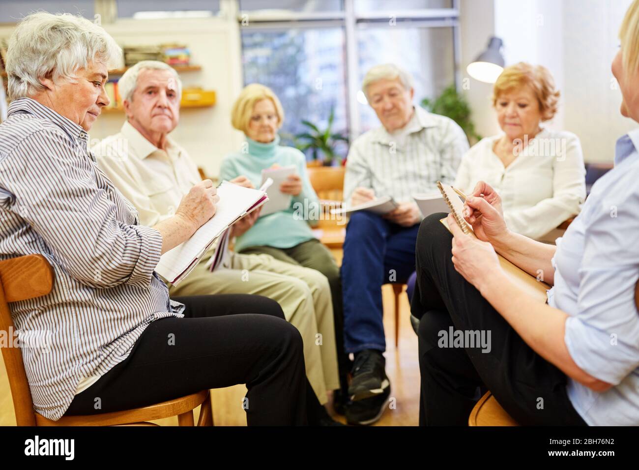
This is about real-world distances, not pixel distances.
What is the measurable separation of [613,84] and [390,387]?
200 cm

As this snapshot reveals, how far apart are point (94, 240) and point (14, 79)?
0.42 m

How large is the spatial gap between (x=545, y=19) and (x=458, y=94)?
1.36 m

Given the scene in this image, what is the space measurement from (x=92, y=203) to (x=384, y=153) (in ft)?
5.62

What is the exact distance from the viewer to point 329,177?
3.47 metres

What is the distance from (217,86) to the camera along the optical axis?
5441mm

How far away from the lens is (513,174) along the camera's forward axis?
2168mm

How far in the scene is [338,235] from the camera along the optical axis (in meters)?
3.00

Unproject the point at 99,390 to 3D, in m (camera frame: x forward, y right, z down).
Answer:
(1.13, -0.45, 0.32)

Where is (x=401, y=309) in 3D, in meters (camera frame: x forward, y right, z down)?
(3.24, 0.48, 0.44)

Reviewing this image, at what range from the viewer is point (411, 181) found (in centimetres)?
252

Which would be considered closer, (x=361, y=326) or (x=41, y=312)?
(x=41, y=312)

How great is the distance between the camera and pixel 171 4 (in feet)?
17.6

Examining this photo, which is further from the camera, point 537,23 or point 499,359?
point 537,23

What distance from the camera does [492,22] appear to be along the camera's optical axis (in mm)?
4750

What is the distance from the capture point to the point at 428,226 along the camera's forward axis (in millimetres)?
1248

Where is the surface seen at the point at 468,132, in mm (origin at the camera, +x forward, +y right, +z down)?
(5133, 1377, -951)

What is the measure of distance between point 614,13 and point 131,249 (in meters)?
3.12

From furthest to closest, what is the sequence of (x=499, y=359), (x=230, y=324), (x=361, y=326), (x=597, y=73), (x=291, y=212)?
(x=597, y=73) > (x=291, y=212) > (x=361, y=326) > (x=230, y=324) > (x=499, y=359)

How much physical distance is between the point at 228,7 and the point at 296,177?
3.74 m

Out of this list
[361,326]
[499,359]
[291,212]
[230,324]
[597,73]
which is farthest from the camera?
[597,73]

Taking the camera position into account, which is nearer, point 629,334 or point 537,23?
point 629,334

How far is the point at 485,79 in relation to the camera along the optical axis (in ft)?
8.26
